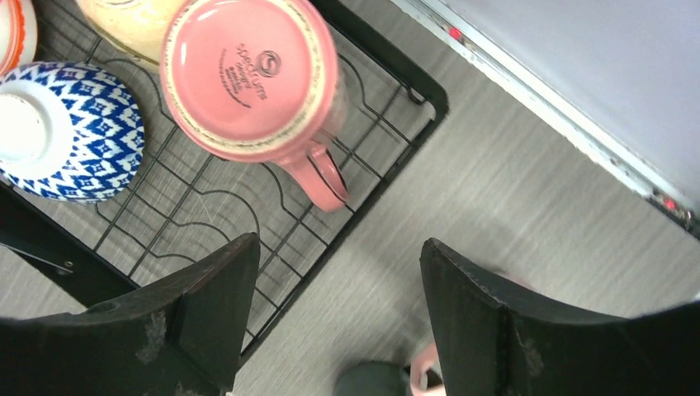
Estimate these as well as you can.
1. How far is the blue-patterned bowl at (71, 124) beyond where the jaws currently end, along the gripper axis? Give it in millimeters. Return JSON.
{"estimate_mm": 115}
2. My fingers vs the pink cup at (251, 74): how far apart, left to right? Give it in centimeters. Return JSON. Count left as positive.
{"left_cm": 3.9}
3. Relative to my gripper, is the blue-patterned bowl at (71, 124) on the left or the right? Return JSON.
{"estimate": "left"}
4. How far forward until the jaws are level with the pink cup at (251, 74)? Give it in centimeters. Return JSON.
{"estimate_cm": 6.6}
